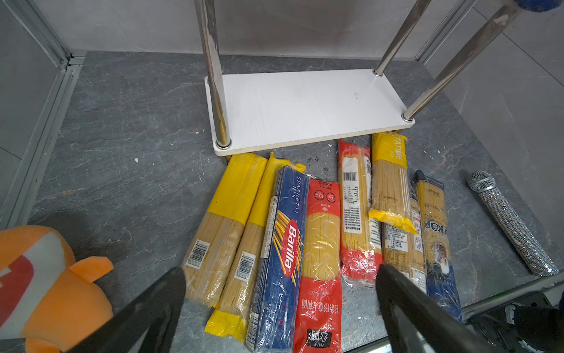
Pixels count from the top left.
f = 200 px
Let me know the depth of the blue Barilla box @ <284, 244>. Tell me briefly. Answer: About 12.5 inches.
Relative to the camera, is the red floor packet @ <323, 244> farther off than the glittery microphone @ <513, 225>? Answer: no
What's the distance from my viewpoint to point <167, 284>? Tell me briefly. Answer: Approximately 3.2 inches.
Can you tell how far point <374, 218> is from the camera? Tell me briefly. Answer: The depth is 15.3 inches.
